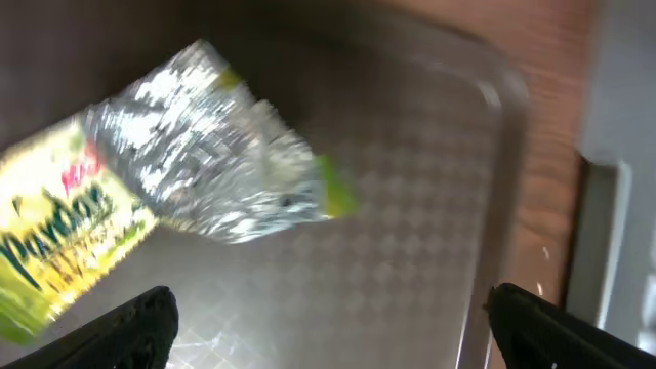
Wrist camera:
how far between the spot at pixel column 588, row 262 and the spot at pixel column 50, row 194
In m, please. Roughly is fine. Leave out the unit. 0.34
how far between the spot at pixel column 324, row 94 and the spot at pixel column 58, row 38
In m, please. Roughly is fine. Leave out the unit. 0.11
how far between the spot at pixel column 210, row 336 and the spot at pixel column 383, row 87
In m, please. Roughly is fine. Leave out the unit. 0.16
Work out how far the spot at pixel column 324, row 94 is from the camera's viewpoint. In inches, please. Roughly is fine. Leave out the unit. 7
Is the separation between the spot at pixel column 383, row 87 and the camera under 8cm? No.
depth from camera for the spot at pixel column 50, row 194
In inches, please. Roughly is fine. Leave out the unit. 5
